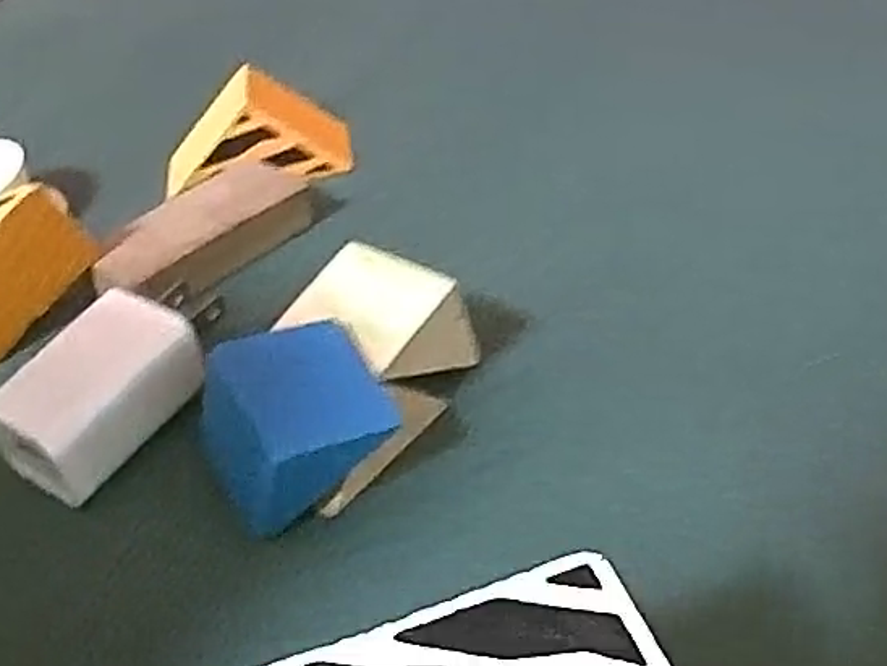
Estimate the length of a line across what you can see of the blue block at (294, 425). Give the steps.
True span ≈ 3.4 cm
Edges: (236, 338), (335, 486)
Span in pixels = sqrt((335 - 236)^2 + (486 - 338)^2) = 178 px
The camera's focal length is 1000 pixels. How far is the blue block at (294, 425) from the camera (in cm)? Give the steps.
Depth = focal length * true span / span in pixels = 1000 * 3.4 / 178 = 19.1 cm
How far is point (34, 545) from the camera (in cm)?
18.9
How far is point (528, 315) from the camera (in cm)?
23.6
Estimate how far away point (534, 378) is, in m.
0.220
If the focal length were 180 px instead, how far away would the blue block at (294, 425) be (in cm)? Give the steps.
Depth = focal length * true span / span in pixels = 180 * 3.4 / 178 = 3.4 cm
